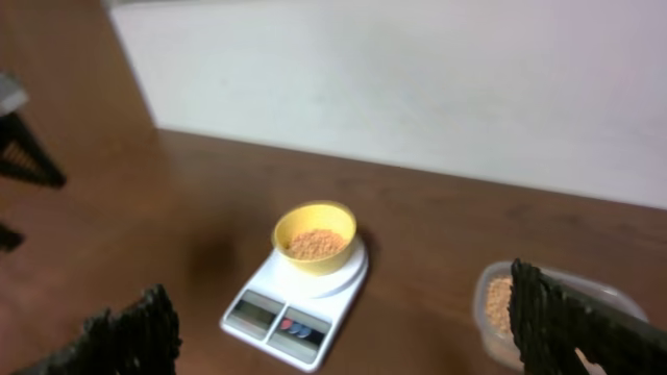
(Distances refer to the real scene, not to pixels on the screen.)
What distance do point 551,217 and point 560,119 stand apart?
170 millimetres

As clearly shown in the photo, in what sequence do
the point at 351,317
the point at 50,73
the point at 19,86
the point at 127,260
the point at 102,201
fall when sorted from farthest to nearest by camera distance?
the point at 50,73, the point at 102,201, the point at 127,260, the point at 351,317, the point at 19,86

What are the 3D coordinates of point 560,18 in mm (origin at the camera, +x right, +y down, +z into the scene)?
(343, -250, 499)

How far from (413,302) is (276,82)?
568 mm

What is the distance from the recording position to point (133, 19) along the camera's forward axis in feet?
2.903

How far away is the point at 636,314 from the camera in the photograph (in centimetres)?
35.7

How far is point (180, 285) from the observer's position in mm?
538

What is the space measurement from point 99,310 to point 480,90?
2.382 feet

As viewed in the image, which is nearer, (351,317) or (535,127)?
(351,317)

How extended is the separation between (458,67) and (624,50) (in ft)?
0.756

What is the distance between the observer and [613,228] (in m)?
0.558

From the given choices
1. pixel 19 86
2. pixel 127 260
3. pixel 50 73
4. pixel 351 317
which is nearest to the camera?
pixel 19 86

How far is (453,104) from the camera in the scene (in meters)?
0.637

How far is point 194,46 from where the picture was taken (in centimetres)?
84.3

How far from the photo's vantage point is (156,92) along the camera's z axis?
39.61 inches

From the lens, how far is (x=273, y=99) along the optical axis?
2.691 feet

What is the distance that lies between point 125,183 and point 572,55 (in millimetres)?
941

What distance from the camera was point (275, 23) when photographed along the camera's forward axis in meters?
0.710

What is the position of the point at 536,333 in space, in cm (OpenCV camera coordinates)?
(5.1, 3.6, 8.2)

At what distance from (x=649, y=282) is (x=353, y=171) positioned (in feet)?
1.709

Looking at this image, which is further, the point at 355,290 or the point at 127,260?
the point at 127,260

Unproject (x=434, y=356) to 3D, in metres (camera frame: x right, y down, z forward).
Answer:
(0.127, 0.209, 0.410)
